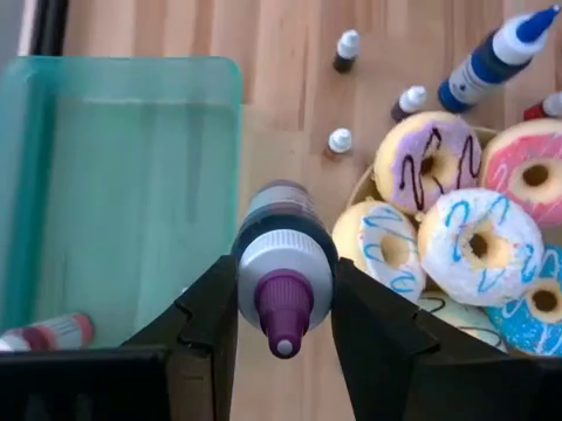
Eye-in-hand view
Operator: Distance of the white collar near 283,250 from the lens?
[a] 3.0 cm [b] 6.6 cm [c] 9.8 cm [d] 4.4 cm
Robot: [c]
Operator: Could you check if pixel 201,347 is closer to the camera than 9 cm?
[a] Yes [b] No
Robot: [a]
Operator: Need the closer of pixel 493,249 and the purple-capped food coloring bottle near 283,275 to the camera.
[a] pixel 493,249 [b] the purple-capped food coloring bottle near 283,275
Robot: [b]
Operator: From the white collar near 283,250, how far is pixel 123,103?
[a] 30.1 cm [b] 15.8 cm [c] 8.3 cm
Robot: [a]
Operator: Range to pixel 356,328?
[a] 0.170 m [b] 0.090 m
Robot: [b]
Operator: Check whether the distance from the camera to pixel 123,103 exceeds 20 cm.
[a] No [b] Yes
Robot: [b]
